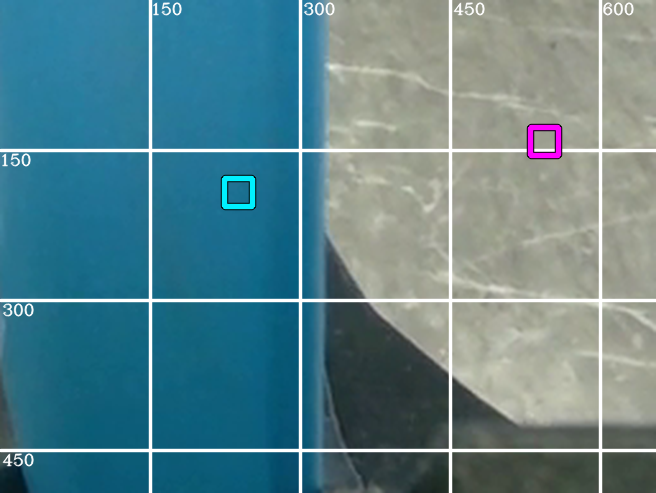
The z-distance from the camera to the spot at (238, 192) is 6.2 centimeters.
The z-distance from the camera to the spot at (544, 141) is 66.7 centimeters.
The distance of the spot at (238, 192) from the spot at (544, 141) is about 62.2 centimeters.
